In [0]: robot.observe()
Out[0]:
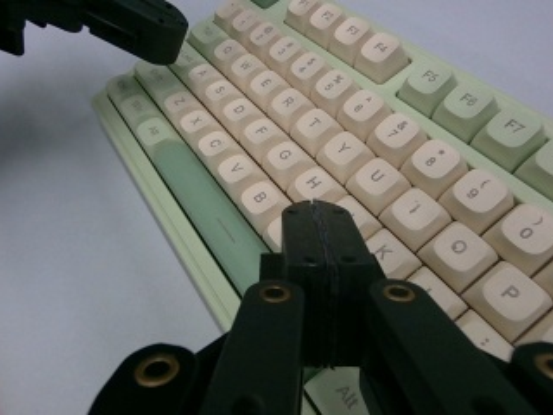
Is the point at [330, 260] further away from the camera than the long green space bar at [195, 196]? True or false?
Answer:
false
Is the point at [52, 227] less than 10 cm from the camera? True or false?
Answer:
false
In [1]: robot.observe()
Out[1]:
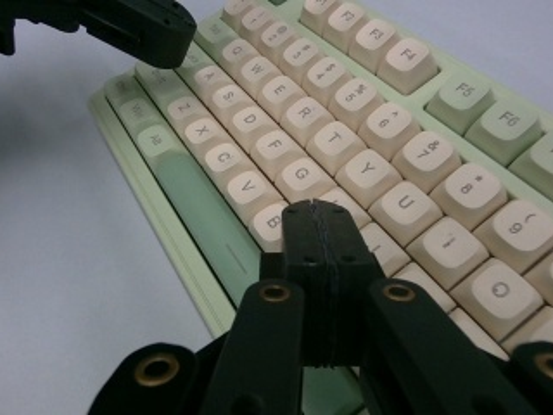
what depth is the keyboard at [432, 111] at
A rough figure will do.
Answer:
around 14 cm
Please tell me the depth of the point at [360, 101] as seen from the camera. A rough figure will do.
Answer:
around 15 cm
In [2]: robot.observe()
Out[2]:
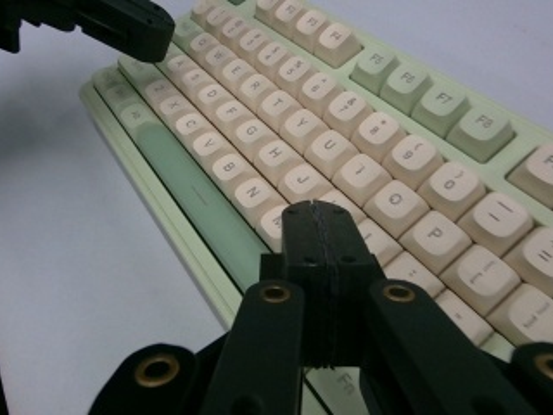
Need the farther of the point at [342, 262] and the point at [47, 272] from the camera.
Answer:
the point at [47, 272]
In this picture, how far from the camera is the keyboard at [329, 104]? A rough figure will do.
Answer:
around 17 cm
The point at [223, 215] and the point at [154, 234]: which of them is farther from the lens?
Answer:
the point at [154, 234]
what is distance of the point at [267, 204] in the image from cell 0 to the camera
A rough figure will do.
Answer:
around 14 cm
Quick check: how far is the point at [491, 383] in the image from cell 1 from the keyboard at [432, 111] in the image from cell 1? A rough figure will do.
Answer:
around 12 cm
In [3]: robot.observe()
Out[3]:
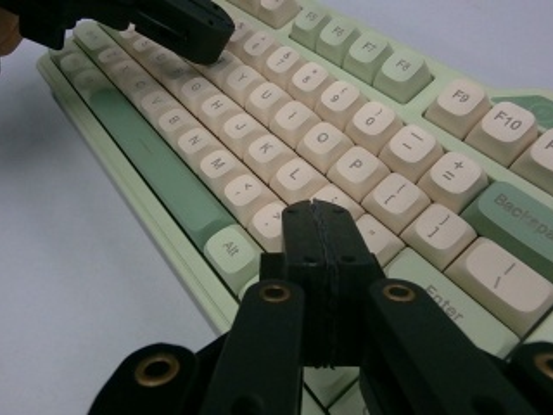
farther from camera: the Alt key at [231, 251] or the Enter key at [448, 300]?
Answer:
the Alt key
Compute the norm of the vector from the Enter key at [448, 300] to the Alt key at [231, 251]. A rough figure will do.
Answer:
around 7 cm
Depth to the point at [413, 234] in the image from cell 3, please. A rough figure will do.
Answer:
around 12 cm
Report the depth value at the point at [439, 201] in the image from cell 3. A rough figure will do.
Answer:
around 13 cm
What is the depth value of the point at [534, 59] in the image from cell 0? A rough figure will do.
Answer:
around 19 cm
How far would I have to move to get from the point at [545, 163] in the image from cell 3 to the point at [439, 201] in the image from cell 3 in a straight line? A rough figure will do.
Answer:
around 3 cm
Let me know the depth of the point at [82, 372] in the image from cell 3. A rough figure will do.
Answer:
around 15 cm
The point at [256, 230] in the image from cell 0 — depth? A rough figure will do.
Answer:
around 14 cm
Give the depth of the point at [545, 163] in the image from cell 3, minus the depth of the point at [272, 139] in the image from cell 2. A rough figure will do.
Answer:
-5 cm
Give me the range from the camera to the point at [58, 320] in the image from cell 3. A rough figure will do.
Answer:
around 17 cm
